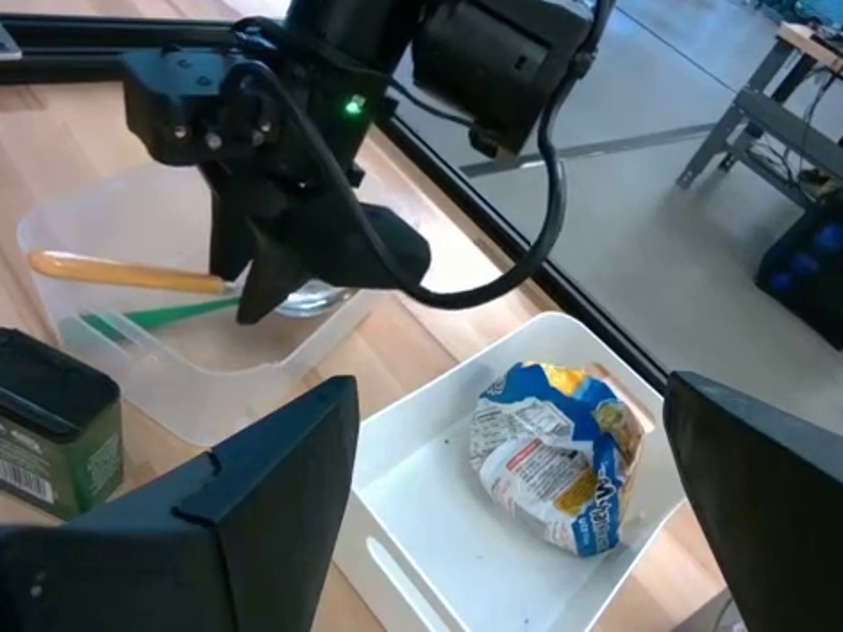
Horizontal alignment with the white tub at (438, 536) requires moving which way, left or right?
Left
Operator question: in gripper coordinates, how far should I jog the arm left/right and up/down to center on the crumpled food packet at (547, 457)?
Right by 3.0 centimetres, then down by 12.9 centimetres
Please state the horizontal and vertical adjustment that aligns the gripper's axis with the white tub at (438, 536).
Left by 2.9 centimetres, then down by 18.3 centimetres
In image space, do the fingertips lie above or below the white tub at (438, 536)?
Above
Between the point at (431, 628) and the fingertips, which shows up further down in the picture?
The point at (431, 628)
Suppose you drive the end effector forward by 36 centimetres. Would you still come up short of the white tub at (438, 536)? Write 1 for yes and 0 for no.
0
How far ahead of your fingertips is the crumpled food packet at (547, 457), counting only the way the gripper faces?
16.8 centimetres
